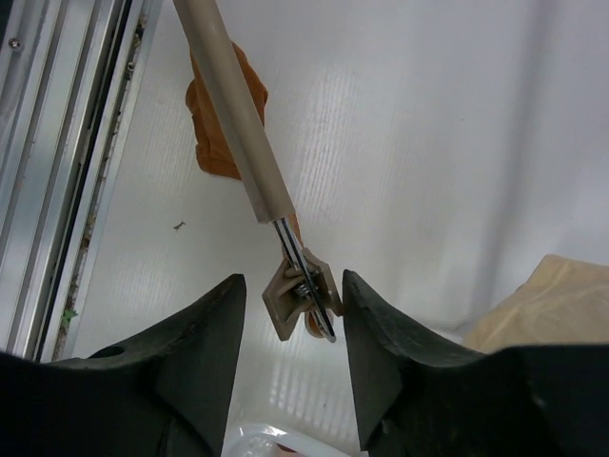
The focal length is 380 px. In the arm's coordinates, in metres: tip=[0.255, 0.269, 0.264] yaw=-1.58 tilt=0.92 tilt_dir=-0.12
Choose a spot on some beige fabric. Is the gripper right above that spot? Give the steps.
Beige fabric: pixel (561, 307)
Spot straight below the gripper: (293, 279)
Gap right in the picture: about 0.181 m
Gap up in the picture: about -0.028 m
Picture right, in the arm's axes = (cos(yaw), sin(yaw)) = (cos(-1.58), sin(-1.58)) = (-0.009, -1.000)
Picture up, in the arm's axes = (-sin(yaw), cos(yaw)) = (1.000, -0.009)
Move = gap right * picture right + gap up * picture up = 0.181 * (-0.009, -1.000) + (-0.028) * (1.000, -0.009) = (-0.030, -0.181) m
New position = tip + move = (0.255, 0.269) + (-0.030, -0.181) = (0.225, 0.088) m
Length of the move = sqrt((-0.030)^2 + (-0.181)^2) = 0.183 m
Lined up (within 0.02 m)? 0.183 >= 0.02, so no
